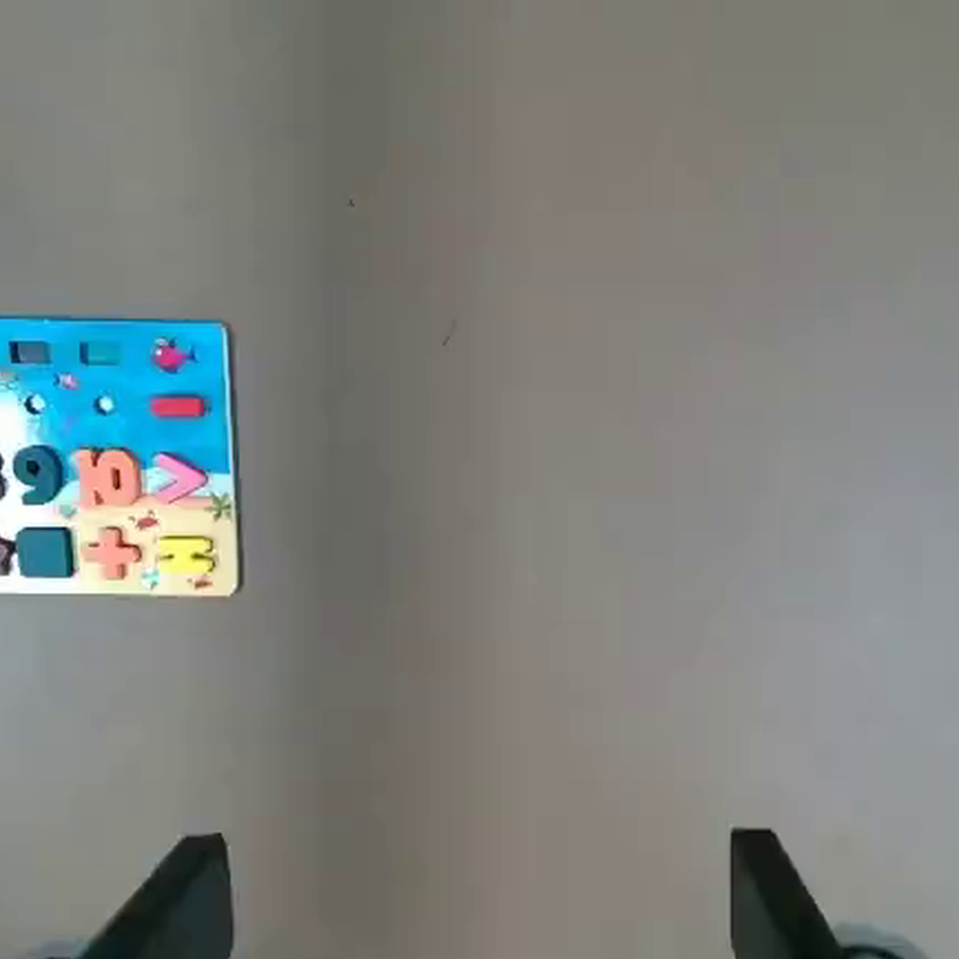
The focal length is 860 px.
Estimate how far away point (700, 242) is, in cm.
53.1
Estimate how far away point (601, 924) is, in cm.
61.6
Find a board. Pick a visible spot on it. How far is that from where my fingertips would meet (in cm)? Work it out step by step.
Where the fingertips would meet: at (487, 836), depth ≈ 15.6 cm
Board: at (12, 455), depth ≈ 55.1 cm
Ahead = object depth - fingertip depth = 55.1 - 15.6 = 39.5 cm
Right of the fingertips ≈ -32.9 cm
Down from the fingertips ≈ -10.7 cm
Distance = sqrt(ahead^2 + right^2 + down^2) = sqrt(39.5^2 + (-32.9)^2 + (-10.7)^2) = 52.5 cm
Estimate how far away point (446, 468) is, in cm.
56.0
